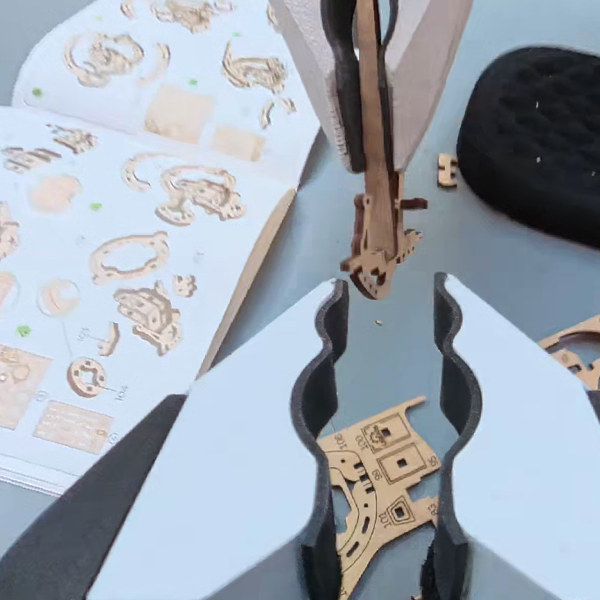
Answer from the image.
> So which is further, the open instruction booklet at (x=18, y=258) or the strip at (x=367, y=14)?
The open instruction booklet is further.
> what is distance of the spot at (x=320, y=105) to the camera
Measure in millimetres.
154 millimetres from the camera.
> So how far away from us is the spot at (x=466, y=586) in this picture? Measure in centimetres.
Somewhere near 6.7 centimetres.
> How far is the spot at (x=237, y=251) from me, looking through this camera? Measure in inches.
9.0 inches.
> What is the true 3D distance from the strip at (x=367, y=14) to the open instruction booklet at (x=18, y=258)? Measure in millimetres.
The distance is about 160 millimetres.
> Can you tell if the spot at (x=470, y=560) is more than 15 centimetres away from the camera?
no
